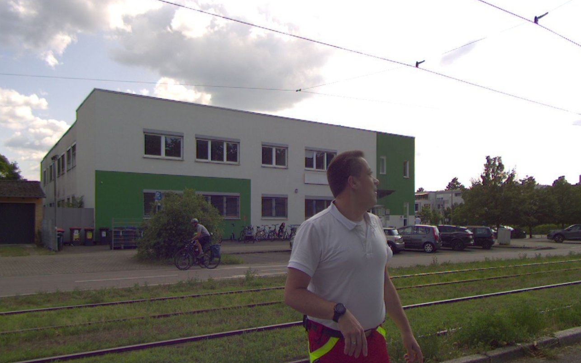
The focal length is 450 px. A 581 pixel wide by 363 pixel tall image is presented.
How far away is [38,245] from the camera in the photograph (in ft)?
74.1

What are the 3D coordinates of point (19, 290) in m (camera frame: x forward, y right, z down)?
(9.25, -5.94, 2.28)

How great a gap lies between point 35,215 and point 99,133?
597cm

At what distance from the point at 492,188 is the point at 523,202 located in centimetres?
304

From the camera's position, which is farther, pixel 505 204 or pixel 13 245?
pixel 505 204

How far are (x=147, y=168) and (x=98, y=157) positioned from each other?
3056mm

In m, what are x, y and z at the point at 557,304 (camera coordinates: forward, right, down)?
(7.26, 4.24, 1.90)

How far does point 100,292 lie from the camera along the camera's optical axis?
8.00 m

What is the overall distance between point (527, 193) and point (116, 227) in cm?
3898

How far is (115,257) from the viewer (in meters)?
18.2

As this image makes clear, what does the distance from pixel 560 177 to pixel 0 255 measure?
57.5 metres

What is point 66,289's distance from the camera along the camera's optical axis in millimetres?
8420

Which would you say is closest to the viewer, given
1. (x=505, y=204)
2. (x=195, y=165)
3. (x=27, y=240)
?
(x=27, y=240)

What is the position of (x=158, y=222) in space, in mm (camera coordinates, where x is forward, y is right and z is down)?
(17627, -5373, 1580)

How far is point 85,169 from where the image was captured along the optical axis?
28356mm

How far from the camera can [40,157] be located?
5055 centimetres

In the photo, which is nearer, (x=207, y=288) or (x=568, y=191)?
(x=207, y=288)

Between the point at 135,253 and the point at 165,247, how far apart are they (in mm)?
2446

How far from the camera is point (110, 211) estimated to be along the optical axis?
2701 cm

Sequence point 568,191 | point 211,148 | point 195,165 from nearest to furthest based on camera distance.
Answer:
point 195,165
point 211,148
point 568,191

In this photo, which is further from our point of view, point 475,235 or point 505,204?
point 505,204

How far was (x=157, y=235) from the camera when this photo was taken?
57.6 feet

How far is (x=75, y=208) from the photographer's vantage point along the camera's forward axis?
1029 inches
